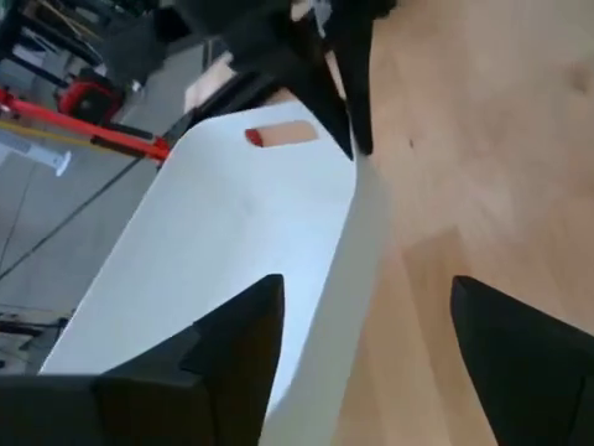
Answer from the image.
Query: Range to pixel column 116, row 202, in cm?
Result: 306.6
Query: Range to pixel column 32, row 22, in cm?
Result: 333.5
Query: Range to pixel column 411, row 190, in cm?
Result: 33.0
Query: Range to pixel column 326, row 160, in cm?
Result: 25.9
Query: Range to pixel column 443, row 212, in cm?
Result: 30.1
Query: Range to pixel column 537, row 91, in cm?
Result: 28.1
